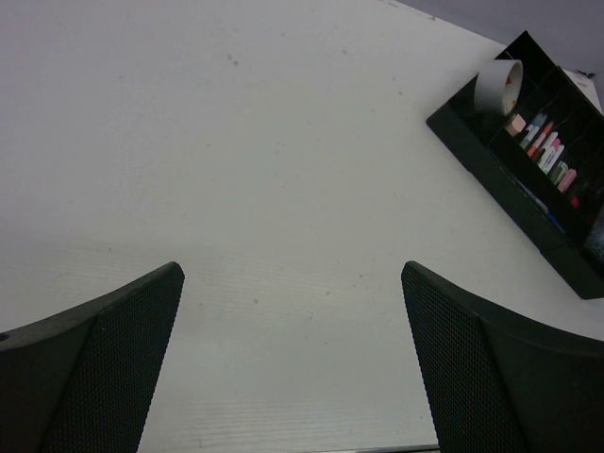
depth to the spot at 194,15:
481 mm
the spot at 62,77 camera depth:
392 mm
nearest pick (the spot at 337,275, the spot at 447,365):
The spot at 447,365
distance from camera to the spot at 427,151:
558 mm
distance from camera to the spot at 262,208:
429 mm
